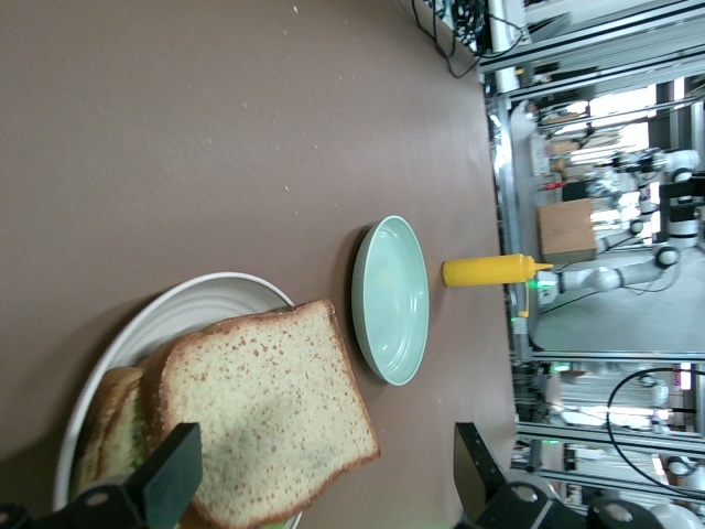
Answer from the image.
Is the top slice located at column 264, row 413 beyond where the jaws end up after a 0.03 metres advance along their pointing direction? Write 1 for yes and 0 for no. 1
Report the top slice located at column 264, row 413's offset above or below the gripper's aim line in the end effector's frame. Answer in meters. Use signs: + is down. 0.022
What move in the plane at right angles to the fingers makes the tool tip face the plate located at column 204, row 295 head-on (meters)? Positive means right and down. -0.085, -0.036
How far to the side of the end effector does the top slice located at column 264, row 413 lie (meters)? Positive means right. -0.039
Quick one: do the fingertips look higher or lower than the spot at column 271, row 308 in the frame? lower
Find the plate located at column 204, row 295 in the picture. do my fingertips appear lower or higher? lower
